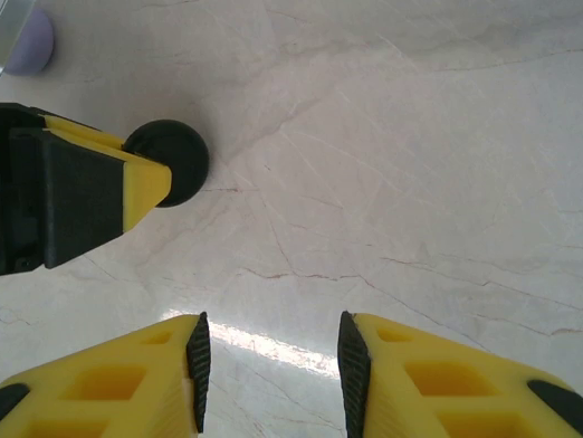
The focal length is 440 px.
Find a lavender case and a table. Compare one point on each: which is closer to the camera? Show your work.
Lavender case: pixel (29, 45), depth ≈ 28.1 cm
Table: pixel (417, 125), depth ≈ 21.8 cm
Compare the depths: 21.8 < 28.1
Answer: table
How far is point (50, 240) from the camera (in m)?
0.191
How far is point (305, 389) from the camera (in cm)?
24.3
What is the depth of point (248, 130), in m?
0.249
